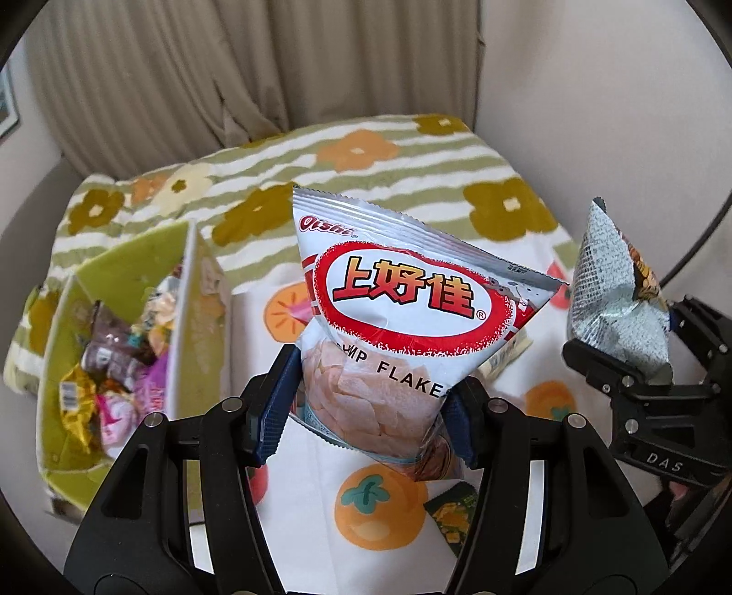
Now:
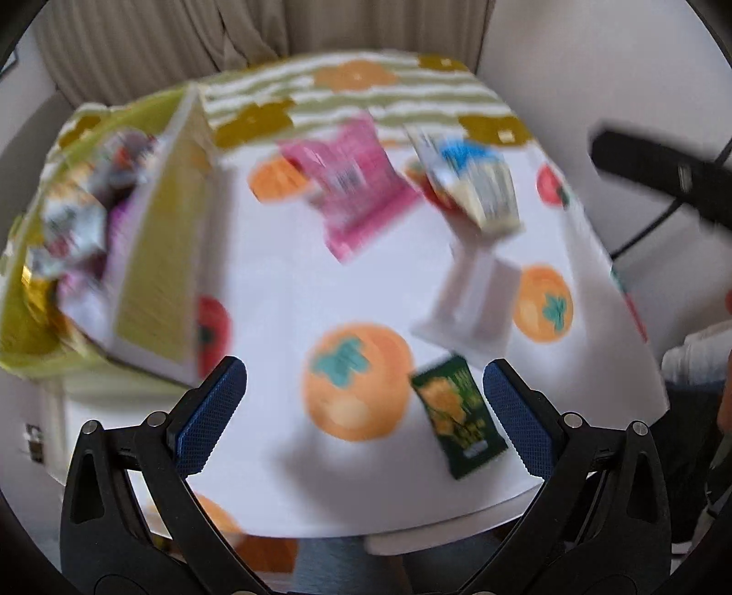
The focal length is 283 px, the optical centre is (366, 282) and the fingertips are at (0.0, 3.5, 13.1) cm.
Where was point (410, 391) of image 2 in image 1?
[425, 515]
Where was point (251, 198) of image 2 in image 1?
[268, 338]
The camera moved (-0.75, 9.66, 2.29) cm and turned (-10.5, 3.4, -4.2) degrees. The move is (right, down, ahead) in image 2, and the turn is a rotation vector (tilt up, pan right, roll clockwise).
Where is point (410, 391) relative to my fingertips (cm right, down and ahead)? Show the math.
In image 1: (425, 515)
Lens distortion: too large to triangulate
Depth ≈ 21.4 cm
Right of the camera ≈ 3.5 cm
Down from the camera ≈ 8.7 cm
From the fingertips = (right, down, depth) − fingertips = (3.5, 8.7, 21.4) − (0.0, 3.5, 13.1) = (3.5, 5.2, 8.3) cm
If I closed now, would that point be between the fingertips? no
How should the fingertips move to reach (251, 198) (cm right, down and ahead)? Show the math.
In image 1: (268, 338)
Lens distortion: too large to triangulate
Depth ≈ 30.2 cm
Right of the camera ≈ -13.5 cm
Down from the camera ≈ -9.9 cm
From the fingertips = (right, down, depth) − fingertips = (-13.5, -9.9, 30.2) − (0.0, 3.5, 13.1) = (-13.5, -13.4, 17.1) cm
If I closed now, would that point be between the fingertips? no
